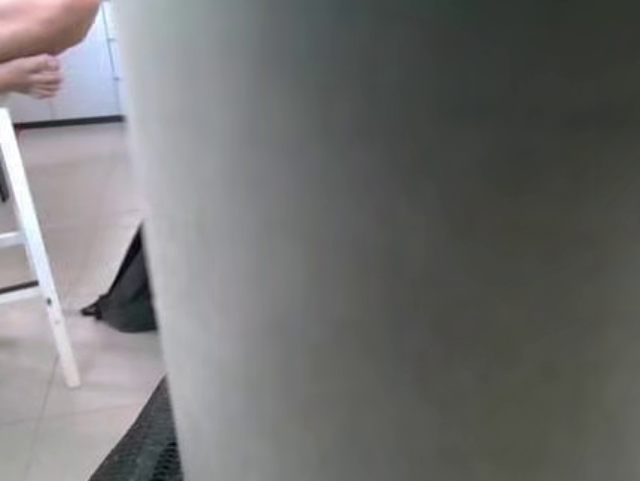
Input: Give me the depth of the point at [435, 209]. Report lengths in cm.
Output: 5.0
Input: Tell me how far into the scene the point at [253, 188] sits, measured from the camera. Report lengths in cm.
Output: 5.3
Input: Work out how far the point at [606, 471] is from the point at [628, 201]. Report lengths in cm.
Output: 2.4
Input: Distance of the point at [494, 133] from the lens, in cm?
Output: 4.8
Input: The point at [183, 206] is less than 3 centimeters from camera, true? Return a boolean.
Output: False
